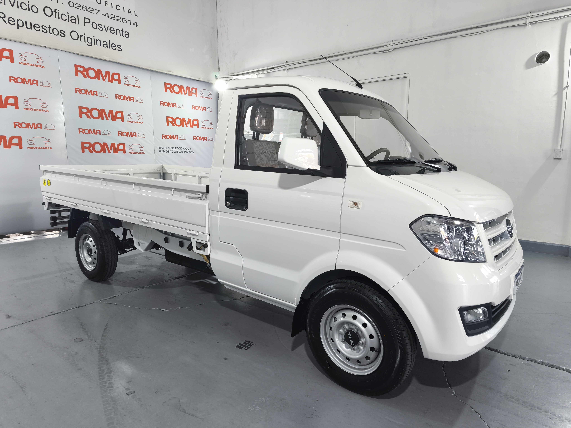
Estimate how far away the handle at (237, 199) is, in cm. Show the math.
Edge pixels: (224, 199), (247, 199)
Real size ≈ 15.0 cm
Size in the image = 247 - 224 = 23 px
Focal length ≈ 380 px
Depth = focal length × real size / size in the image = 380 × 15.0 / 23 = 247.8 cm
